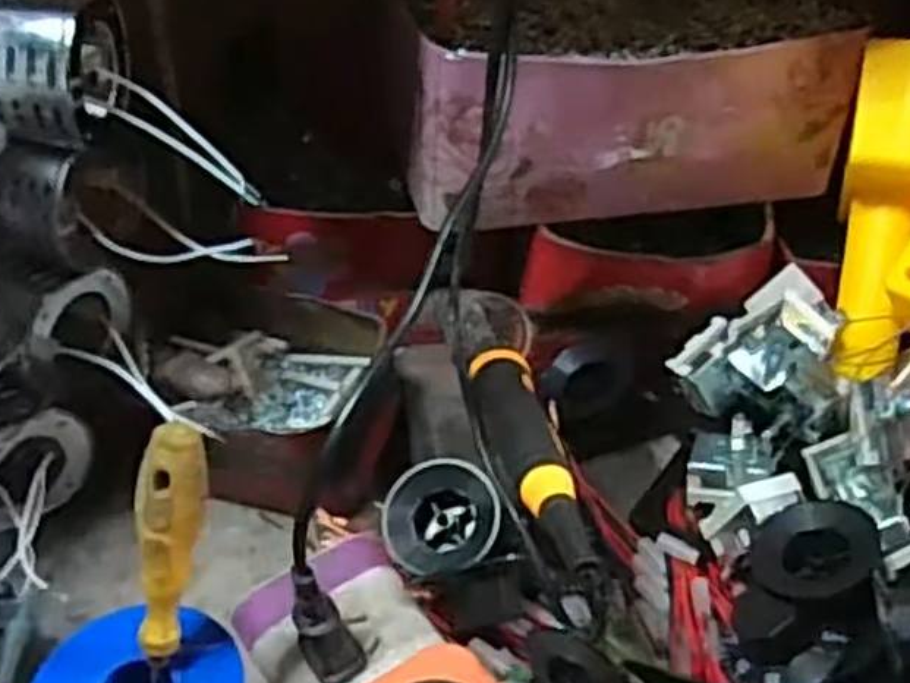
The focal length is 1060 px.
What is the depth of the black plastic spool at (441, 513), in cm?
45.7
